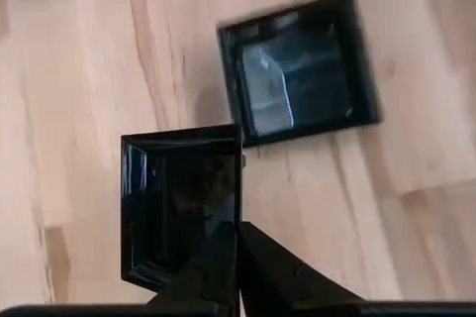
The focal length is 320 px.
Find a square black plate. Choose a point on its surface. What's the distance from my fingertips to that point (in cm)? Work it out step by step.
Where the fingertips would meet: pixel (239, 233), depth ≈ 10.9 cm
Square black plate: pixel (300, 88), depth ≈ 14.7 cm
Forward = object depth - fingertip depth = 14.7 - 10.9 = 3.8 cm
Right of the fingertips ≈ 3.2 cm
Down from the fingertips ≈ -6.0 cm
Distance = √(forward² + right² + down²) = √(3.8² + 3.2² + (-6.0)²) = 7.8 cm
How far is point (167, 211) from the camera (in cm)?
13.9
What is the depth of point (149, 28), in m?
0.180
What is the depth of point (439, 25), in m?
0.143
